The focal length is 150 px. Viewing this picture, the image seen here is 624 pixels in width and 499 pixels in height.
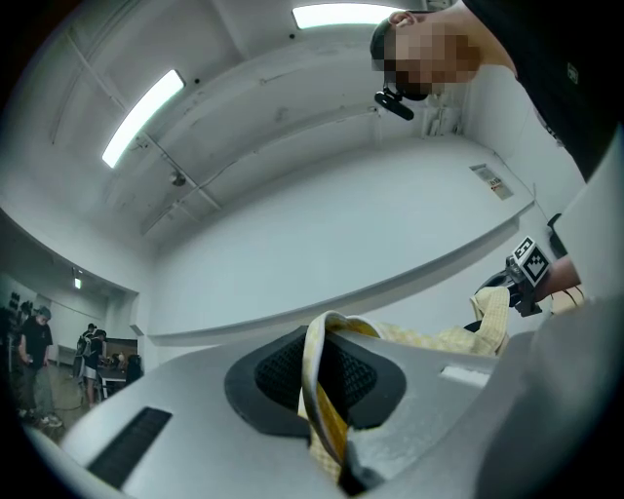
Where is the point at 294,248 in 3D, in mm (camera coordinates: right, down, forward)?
(-135, -22, 1232)

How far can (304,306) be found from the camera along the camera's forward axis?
1.003 meters

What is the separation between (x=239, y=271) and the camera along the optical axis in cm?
129.6

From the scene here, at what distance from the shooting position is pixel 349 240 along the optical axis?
3.687 ft

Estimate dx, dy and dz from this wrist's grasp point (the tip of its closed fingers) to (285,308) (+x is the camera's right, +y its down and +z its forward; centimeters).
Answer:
(-19.8, 37.3, 92.6)

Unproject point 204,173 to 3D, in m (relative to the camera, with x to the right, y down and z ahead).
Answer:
(-1.361, -0.982, 1.516)

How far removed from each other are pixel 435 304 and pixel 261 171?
2171mm

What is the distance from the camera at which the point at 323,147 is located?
1549mm

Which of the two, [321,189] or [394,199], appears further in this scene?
[321,189]

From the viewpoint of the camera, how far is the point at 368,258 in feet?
3.346

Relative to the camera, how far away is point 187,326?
3.934 feet

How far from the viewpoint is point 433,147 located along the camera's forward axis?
1.332m

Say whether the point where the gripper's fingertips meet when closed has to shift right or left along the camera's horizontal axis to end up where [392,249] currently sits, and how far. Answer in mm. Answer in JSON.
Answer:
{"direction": "right", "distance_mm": 584}

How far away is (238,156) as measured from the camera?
4.579 ft

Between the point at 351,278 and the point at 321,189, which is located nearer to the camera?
the point at 351,278

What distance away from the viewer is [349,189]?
1.345 m

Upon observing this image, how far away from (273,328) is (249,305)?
0.279 meters

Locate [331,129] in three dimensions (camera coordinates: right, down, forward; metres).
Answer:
(0.224, -1.366, 1.371)

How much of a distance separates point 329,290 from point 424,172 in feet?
4.999

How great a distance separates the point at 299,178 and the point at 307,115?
755 millimetres

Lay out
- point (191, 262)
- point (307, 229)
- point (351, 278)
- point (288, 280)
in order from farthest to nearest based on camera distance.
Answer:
1. point (191, 262)
2. point (307, 229)
3. point (288, 280)
4. point (351, 278)

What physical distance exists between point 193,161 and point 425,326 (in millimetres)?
2841

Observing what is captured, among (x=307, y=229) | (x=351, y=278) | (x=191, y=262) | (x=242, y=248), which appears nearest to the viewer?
(x=351, y=278)

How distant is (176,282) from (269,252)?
4.852 feet

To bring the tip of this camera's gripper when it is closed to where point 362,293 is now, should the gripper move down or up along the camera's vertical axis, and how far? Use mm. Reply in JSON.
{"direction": "down", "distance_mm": 268}

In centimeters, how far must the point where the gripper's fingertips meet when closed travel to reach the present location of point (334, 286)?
93.2

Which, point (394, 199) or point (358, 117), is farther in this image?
point (358, 117)
